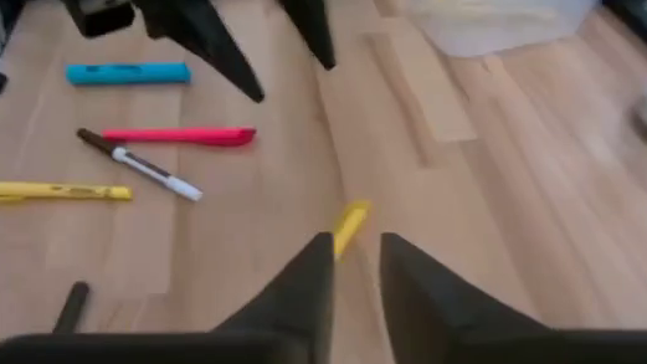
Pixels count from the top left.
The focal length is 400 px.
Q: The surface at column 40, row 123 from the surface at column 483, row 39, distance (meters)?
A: I'd say 0.450 meters.
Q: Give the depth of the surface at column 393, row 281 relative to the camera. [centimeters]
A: It's 9.0 centimeters away.
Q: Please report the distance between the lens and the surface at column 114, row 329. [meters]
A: It's 0.261 meters away.
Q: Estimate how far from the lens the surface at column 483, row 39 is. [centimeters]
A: The depth is 43.1 centimeters.
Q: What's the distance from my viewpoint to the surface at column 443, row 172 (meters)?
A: 0.347 meters, roughly.
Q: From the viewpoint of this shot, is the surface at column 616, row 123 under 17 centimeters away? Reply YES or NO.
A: NO
